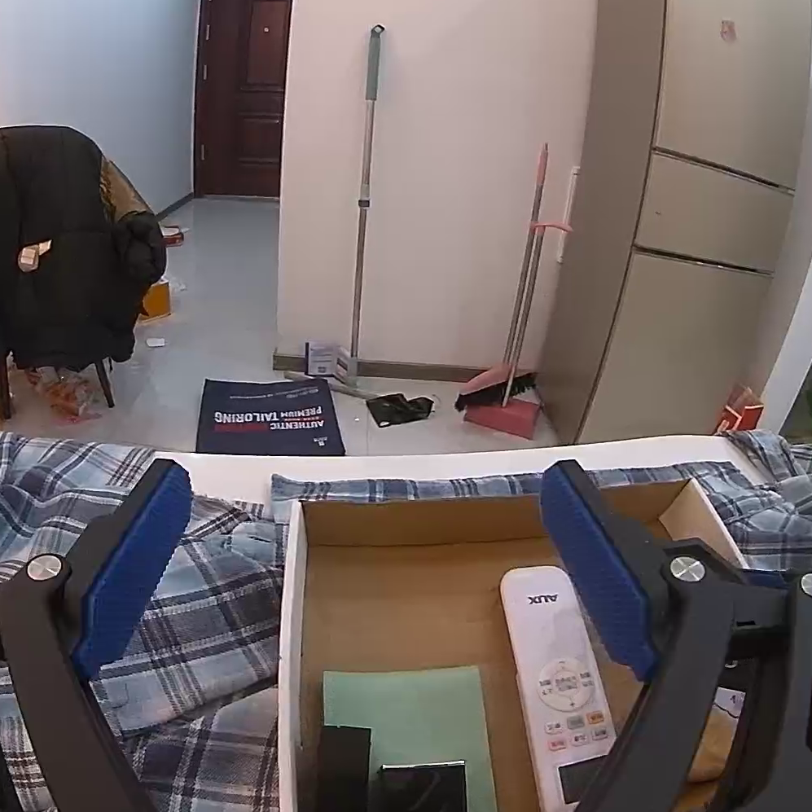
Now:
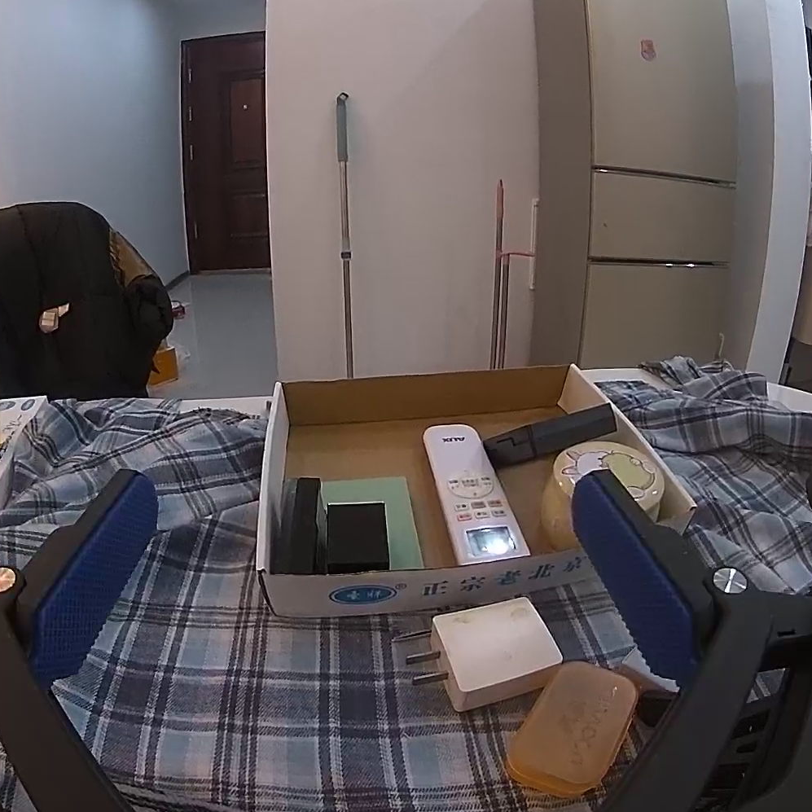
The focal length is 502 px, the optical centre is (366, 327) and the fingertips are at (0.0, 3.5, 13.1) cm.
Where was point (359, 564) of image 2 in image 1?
out of view
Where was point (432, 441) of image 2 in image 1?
[513, 600]
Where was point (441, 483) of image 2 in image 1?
[526, 678]
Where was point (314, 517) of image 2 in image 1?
[365, 787]
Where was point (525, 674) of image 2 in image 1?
out of view
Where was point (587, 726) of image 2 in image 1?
out of view
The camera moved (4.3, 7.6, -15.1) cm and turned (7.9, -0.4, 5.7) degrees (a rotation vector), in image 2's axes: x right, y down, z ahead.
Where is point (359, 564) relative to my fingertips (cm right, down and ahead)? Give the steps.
Match in image 1: out of view, so can't triangulate
Depth by eye ≈ 22.0 cm
Right of the camera ≈ -0.3 cm
Down from the camera ≈ 11.3 cm
From the fingertips = (right, down, depth) − fingertips = (-0.3, 11.3, 22.0) − (0.0, 3.5, 13.1) = (-0.3, 7.8, 8.9) cm
Would the fingertips close on that exact spot? no
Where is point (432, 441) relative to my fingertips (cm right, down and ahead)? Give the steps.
Match in image 1: (513, 600)
Lens distortion: too large to triangulate
Depth by eye ≈ 34.6 cm
Right of the camera ≈ 4.7 cm
Down from the camera ≈ 8.1 cm
From the fingertips = (right, down, depth) − fingertips = (4.7, 8.1, 34.6) − (0.0, 3.5, 13.1) = (4.7, 4.6, 21.5) cm
Would the fingertips close on that exact spot? no
